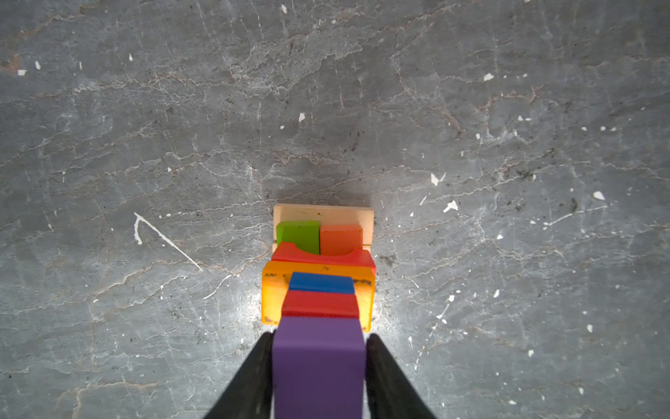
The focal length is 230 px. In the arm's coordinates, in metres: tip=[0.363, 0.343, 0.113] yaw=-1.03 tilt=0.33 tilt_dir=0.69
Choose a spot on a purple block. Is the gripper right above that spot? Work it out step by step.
Purple block: at (318, 362)
Going straight down, the gripper lands at: (318, 343)
Error right in the picture ≈ 0.001 m
Error up in the picture ≈ 0.007 m (as if seen from straight overhead; perspective puts the point's pixel below the landing spot)
Picture right, in the arm's axes = (cos(yaw), sin(yaw)) = (cos(-1.03), sin(-1.03)) = (0.515, -0.857)
Picture up, in the arm's axes = (-sin(yaw), cos(yaw)) = (0.857, 0.515)
Move = error right * picture right + error up * picture up = 0.001 * (0.515, -0.857) + 0.007 * (0.857, 0.515) = (0.007, 0.003) m
Goal = tip + move = (0.363, 0.343) + (0.007, 0.003) = (0.370, 0.346) m
Distance to move = sqrt(0.007^2 + 0.003^2) = 0.008 m
Lined up (within 0.02 m)? 0.008 < 0.02, so yes
